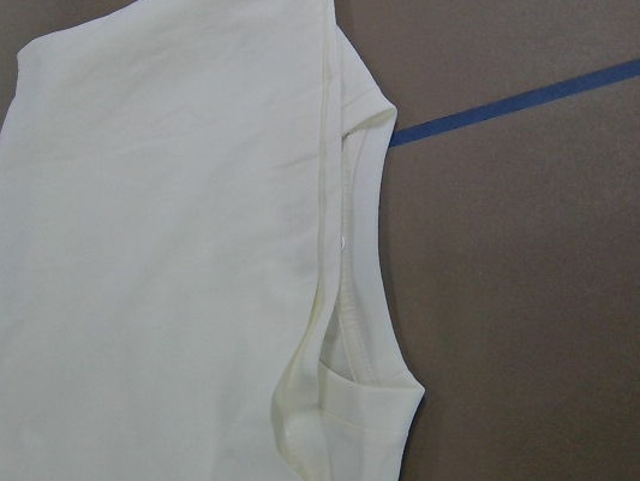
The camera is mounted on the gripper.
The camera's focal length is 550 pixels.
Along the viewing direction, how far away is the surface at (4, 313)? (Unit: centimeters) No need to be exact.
About 40 cm
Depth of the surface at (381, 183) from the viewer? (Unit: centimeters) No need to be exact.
About 33 cm
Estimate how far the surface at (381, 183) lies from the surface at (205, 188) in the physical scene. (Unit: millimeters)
About 124 mm
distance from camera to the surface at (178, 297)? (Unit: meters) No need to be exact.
About 0.35 m
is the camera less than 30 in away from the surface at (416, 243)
Yes
